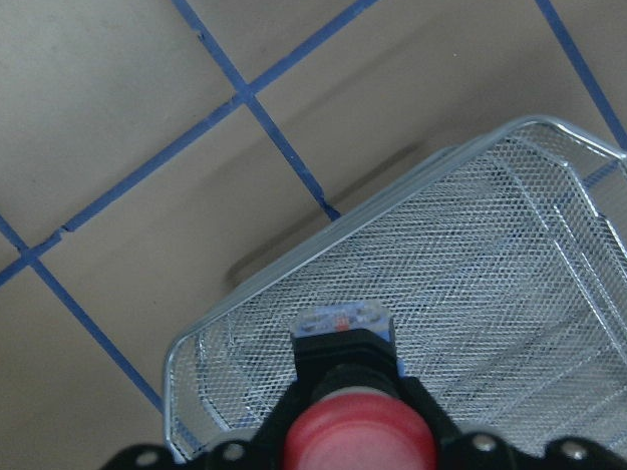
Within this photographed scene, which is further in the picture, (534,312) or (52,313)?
(52,313)

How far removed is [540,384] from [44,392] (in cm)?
45.4

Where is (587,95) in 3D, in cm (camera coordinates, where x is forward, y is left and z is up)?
(38.3, -23.0, 11.7)

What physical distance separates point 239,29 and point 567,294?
352 millimetres

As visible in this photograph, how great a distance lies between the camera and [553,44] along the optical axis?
14.77 inches

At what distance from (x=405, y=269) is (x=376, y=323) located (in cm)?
22.8

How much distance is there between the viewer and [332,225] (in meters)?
0.389

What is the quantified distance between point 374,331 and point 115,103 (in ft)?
1.063

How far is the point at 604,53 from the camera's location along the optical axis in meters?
0.376

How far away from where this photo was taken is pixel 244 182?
40.0 centimetres

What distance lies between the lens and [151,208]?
40.5 cm

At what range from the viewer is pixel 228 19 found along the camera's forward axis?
37.4 centimetres

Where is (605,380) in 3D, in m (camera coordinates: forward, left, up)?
(0.403, -0.257, -0.128)

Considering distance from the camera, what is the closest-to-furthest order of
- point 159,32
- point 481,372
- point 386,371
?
point 386,371, point 159,32, point 481,372

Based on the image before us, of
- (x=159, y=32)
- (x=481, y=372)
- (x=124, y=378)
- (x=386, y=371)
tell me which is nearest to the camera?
(x=386, y=371)

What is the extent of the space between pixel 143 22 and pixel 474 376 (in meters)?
0.406

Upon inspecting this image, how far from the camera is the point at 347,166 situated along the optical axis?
0.396 metres

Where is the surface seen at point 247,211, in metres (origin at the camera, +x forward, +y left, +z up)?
(0.405, 0.058, 0.020)

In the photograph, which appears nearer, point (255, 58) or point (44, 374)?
point (255, 58)

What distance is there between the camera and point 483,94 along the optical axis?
38.4 cm

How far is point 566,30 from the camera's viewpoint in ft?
1.223

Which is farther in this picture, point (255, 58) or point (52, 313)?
point (52, 313)

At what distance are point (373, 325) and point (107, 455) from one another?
402 mm
